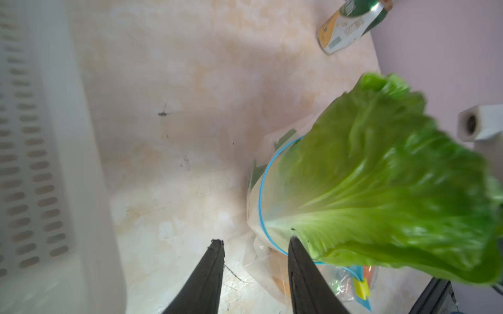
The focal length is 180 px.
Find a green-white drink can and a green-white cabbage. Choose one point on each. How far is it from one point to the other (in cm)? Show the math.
Green-white drink can: pixel (351, 24), depth ≈ 31.4 cm
Green-white cabbage: pixel (381, 190), depth ≈ 9.6 cm
Difference across the image ≈ 25.3 cm
Depth difference = 31.4 − 9.6 = 21.8 cm
Straight-line distance = √(difference across the image² + depth difference²) = √(25.3² + 21.8²) = 33.4 cm
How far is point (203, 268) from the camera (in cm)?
7.1
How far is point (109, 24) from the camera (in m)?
0.190
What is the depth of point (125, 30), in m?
0.197
